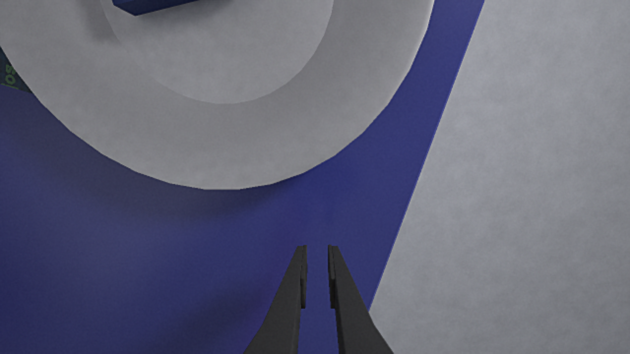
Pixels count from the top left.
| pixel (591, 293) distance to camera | 102.0 centimeters |
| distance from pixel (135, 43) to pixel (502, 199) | 110.7 centimeters |
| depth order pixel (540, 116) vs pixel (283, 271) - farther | Pixel (540, 116) |
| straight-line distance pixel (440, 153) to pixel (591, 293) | 85.2 centimeters |
